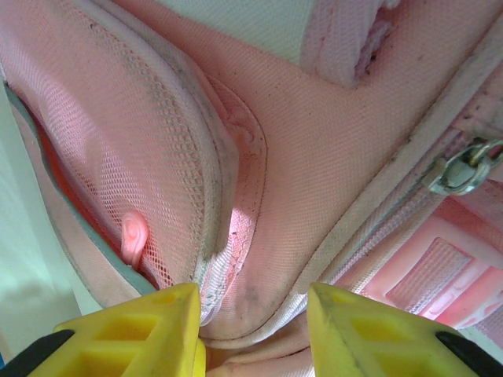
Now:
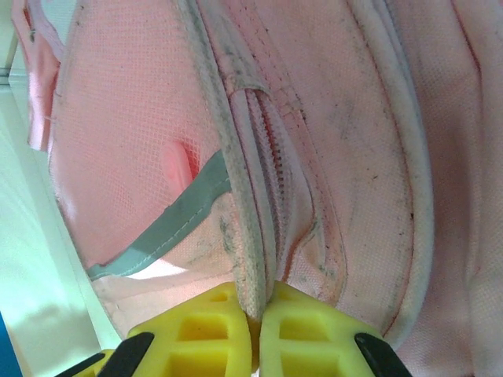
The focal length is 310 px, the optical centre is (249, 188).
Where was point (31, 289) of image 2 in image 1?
[10, 267]
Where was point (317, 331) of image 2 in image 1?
on the gripper
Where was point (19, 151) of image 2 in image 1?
out of view
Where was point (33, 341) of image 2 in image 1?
[13, 322]
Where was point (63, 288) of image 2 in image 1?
[46, 267]
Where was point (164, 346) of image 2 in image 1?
on the gripper
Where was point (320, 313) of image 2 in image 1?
on the gripper
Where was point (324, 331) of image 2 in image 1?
on the gripper
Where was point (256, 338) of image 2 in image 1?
on the gripper
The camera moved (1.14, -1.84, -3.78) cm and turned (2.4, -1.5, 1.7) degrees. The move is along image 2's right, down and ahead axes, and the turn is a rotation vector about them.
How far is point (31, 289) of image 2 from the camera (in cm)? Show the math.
In image 1: (10, 267)
Lens distortion: small
Without the rotation = (10, 267) rotated by (-2.4, 1.5, -1.7) degrees = (23, 286)
Disparity in x = 23 − 31 = -8 px, too small to triangulate
Depth ≈ 62.8 cm
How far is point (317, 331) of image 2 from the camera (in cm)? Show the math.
In image 1: it moves with the camera, so can't triangulate
Depth ≈ 7.0 cm
